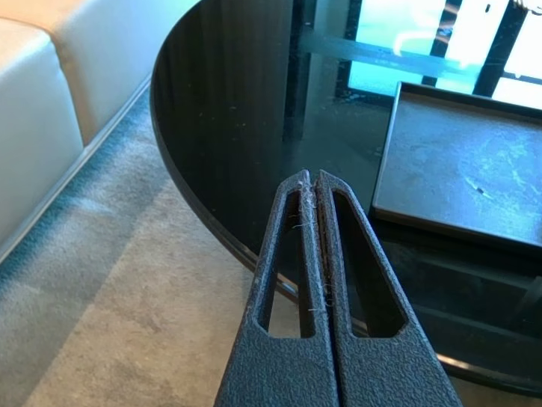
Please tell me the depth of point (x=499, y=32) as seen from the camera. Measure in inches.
32.1 inches
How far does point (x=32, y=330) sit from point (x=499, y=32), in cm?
97.2 centimetres
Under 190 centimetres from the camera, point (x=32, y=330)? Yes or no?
Yes
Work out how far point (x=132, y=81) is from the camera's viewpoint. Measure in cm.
113.1 centimetres
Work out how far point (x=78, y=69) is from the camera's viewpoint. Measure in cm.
91.6 centimetres
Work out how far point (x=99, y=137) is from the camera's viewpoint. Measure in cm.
106.8 centimetres
